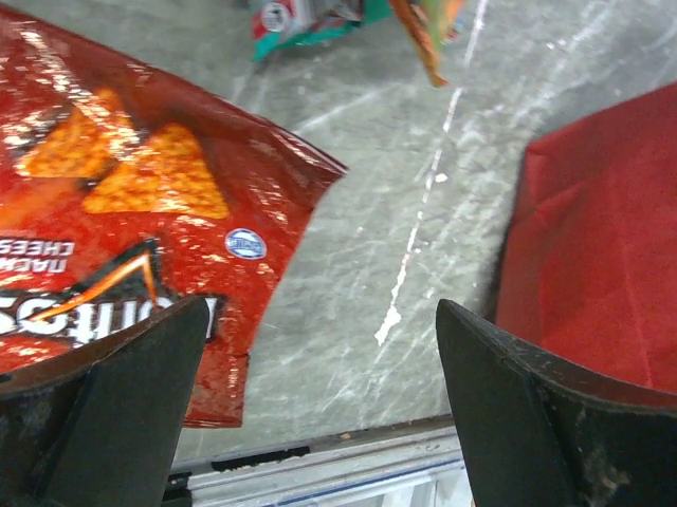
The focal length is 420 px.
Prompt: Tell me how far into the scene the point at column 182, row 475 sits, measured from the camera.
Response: 34.1 cm

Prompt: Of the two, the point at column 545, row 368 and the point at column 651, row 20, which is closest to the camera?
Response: the point at column 545, row 368

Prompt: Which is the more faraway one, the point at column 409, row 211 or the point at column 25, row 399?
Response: the point at column 409, row 211

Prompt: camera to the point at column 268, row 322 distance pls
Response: 30.6 cm

